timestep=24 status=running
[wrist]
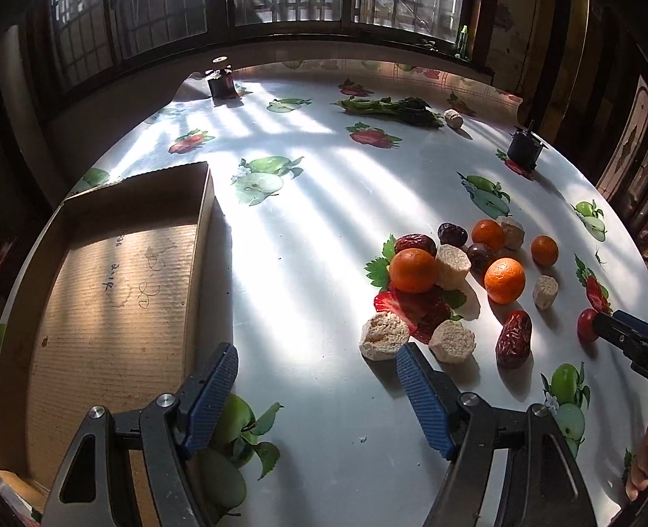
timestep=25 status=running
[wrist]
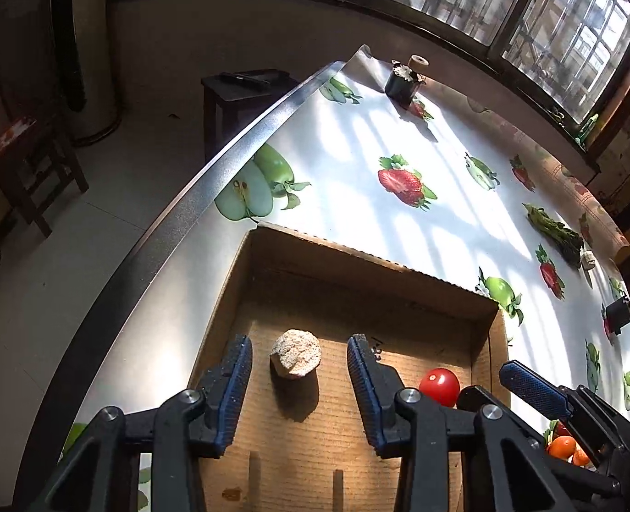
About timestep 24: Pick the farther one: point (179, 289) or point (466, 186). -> point (466, 186)
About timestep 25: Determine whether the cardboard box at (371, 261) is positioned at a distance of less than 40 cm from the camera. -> yes
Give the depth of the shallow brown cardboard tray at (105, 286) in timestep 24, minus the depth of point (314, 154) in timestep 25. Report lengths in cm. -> -11.6 cm
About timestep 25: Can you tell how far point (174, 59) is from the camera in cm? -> 109.1 cm
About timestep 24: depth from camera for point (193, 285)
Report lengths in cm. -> 14.8 cm
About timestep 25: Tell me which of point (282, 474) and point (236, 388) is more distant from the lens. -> point (282, 474)
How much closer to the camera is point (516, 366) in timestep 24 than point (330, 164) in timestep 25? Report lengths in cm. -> 15.2 cm
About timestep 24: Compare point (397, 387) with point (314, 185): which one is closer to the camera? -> point (397, 387)
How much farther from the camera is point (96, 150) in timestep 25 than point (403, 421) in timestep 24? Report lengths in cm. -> 104.9 cm
